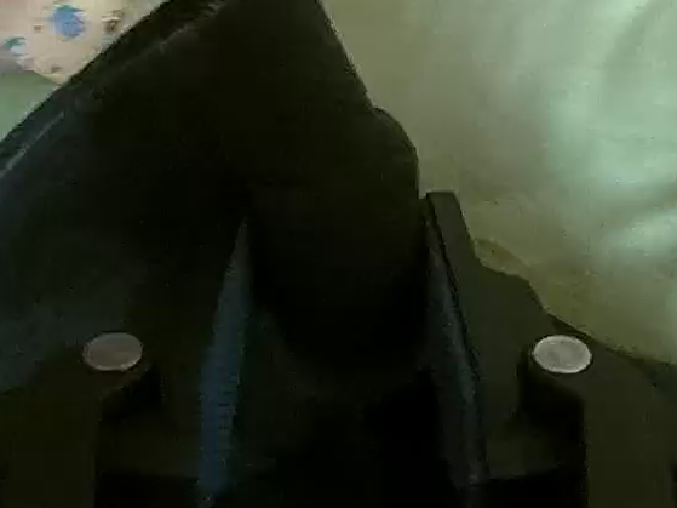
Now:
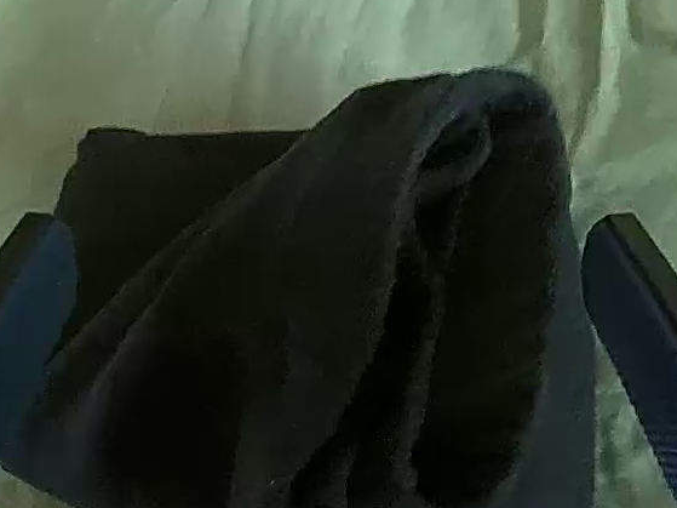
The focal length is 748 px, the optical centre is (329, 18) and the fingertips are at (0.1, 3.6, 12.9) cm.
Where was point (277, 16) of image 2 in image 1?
out of view
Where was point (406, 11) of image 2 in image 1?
[616, 34]
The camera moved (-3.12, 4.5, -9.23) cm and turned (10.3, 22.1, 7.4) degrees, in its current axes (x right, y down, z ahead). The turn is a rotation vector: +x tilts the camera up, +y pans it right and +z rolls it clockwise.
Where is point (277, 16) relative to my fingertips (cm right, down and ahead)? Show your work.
Same point in image 1: out of view, so can't triangulate
Estimated depth ≈ 38.7 cm
Right of the camera = (x - centre x) · depth / focal length = (277 - 329) · 38.7 / 748 = -2.7 cm
Down from the camera = (y - centre y) · depth / focal length = (16 - 18) · 38.7 / 748 = -0.1 cm
Offset = (right, down, depth) - fingertips = (-2.7, -0.1, 38.7) - (0.1, 3.6, 12.9) = (-2.8, -3.7, 25.8) cm
Would closing now pinch that exact spot? no
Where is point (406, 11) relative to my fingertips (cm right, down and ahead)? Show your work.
Same point in image 1: (616, 34)
Lens distortion: large, but it has little effect on this depth
Without the rotation = (616, 34) rotated by (-10.3, -22.1, -7.4) degrees = (325, 149)
Shift in y = 149 - 11 = 138 px
Pixels from centre = 149 - 18 = 131 px
Depth = (focal length · move down - pixels from centre · move ahead) / shift = (748 · 4.5 - 131 · (-9.23)) / 138 = (3366 - (-1209.13)) / 138 = 4575.13 / 138 = 33.2 cm
Right of the camera = (x - centre x) · depth / focal length = (406 - 329) · 33.2 / 748 = 3.4 cm
Down from the camera = (y - centre y) · depth / focal length = (11 - 18) · 33.2 / 748 = -0.3 cm
Offset = (right, down, depth) - fingertips = (3.4, -0.3, 33.2) - (0.1, 3.6, 12.9) = (3.3, -3.9, 20.3) cm
Would closing now pinch that exact spot? no
